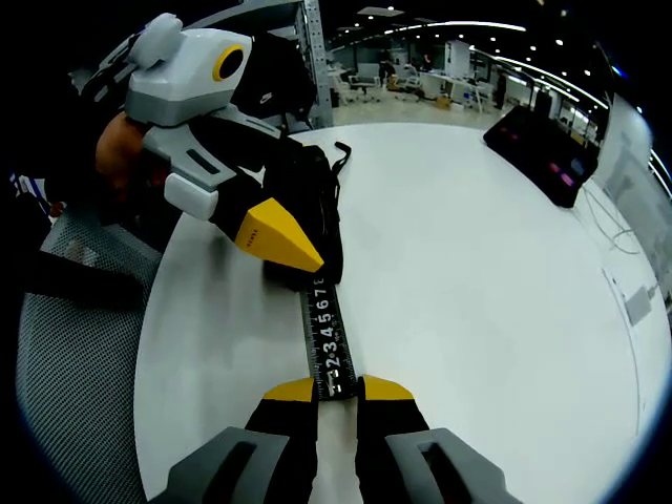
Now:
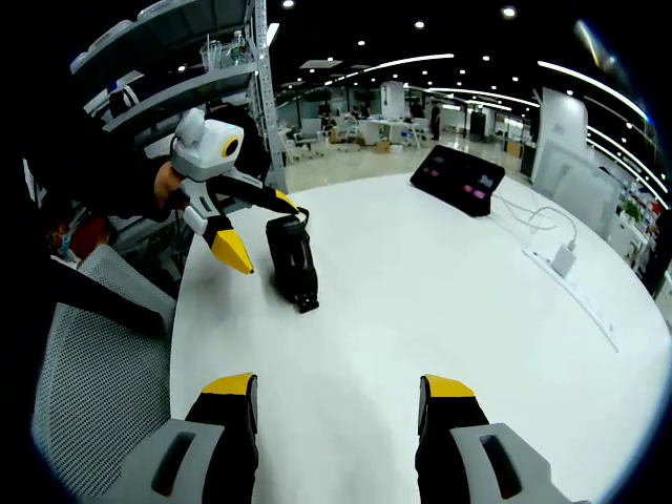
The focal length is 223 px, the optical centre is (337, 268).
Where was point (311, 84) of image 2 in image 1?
[370, 31]
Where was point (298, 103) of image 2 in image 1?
[356, 48]
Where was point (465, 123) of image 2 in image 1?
[530, 100]
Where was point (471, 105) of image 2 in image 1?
[539, 84]
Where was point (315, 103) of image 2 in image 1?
[374, 50]
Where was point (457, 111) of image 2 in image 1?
[523, 86]
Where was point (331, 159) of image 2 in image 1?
[387, 105]
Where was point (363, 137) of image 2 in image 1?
[423, 89]
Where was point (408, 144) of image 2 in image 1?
[470, 106]
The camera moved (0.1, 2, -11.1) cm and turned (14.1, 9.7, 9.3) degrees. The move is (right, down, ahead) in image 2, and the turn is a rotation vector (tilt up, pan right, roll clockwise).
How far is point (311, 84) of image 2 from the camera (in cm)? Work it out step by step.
In image 1: (370, 31)
Lens distortion: too large to triangulate
Depth ≈ 397.2 cm
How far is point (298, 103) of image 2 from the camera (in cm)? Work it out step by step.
In image 1: (356, 48)
Lens distortion: too large to triangulate
Depth ≈ 417.0 cm
